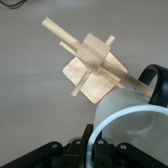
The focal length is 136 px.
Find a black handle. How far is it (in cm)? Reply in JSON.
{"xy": [162, 82], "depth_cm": 11.0}
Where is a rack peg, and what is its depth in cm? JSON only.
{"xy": [127, 77], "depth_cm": 14.4}
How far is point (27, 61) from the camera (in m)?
0.45
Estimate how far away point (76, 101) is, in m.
0.47
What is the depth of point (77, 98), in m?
0.47
